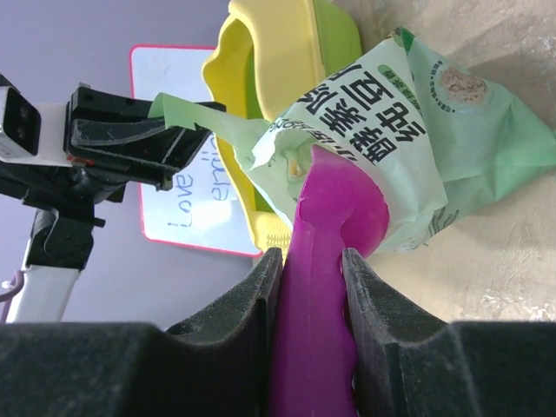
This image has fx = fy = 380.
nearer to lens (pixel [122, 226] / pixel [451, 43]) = pixel [451, 43]
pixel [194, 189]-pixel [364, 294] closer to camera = pixel [364, 294]
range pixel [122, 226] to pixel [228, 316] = 90 centimetres
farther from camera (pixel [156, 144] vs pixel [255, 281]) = pixel [156, 144]
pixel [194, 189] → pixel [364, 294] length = 77 centimetres
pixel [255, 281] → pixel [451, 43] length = 36 centimetres
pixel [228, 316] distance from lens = 8 centimetres
